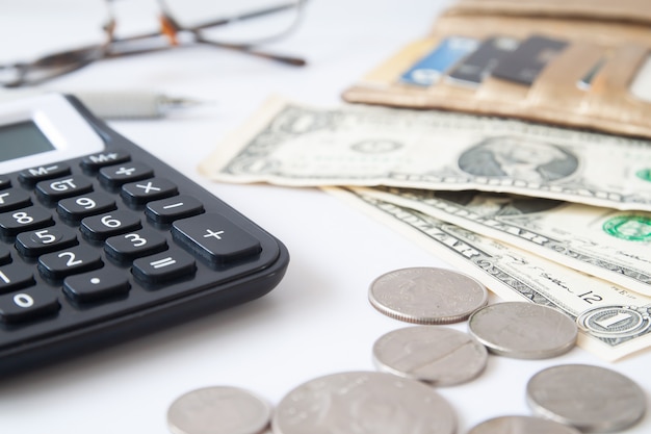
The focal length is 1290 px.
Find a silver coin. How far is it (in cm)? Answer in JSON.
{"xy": [426, 295], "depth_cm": 29.4}
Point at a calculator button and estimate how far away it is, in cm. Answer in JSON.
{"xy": [215, 238], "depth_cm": 29.0}
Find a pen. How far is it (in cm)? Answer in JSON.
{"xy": [133, 103], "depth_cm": 43.5}
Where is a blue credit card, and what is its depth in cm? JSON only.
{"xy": [439, 60], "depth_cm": 47.7}
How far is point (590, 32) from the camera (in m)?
0.493
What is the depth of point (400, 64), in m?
0.477
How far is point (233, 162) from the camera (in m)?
0.390
